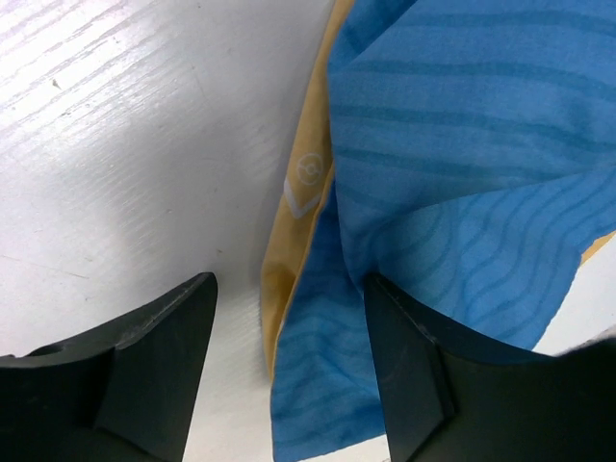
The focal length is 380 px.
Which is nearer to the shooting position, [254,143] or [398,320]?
[398,320]

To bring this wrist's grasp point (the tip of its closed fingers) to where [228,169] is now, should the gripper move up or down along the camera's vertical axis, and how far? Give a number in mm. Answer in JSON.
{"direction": "up", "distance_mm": 40}

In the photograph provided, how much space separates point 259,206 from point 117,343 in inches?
2.94

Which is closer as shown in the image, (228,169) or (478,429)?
(478,429)

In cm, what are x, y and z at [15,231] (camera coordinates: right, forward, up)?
(-9.5, 12.3, 0.2)

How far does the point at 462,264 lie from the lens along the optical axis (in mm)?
154

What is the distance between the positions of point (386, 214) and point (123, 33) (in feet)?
0.305

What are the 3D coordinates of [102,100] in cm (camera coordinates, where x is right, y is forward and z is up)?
(-6.1, 11.2, 4.1)

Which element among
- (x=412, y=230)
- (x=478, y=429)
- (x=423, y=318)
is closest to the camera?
(x=478, y=429)

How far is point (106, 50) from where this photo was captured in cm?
10.7

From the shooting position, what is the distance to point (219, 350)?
0.168 metres

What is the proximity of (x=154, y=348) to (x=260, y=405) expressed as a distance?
0.119 meters

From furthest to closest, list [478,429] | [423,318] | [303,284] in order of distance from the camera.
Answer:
1. [303,284]
2. [423,318]
3. [478,429]

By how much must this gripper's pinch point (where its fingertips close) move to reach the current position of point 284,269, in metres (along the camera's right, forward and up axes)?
(-0.002, 0.004, 0.004)

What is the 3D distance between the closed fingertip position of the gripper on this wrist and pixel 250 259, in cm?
1.8

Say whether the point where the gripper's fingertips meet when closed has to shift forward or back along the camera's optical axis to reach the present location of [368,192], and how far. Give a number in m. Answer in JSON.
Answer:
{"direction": "back", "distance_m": 0.035}

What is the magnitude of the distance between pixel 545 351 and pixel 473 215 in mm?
146

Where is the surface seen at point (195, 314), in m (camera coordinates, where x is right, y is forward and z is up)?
(-0.035, 0.122, -0.025)

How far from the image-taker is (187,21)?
10.8 centimetres

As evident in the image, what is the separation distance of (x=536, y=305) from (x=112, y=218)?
0.186m

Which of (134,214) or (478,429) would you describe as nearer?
(478,429)

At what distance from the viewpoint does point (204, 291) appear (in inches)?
5.16

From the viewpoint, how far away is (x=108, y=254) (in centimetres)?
13.5

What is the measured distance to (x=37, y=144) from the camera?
0.113m

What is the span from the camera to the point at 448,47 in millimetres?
100

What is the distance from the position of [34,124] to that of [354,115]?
95mm

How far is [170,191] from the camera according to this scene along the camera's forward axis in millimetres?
130
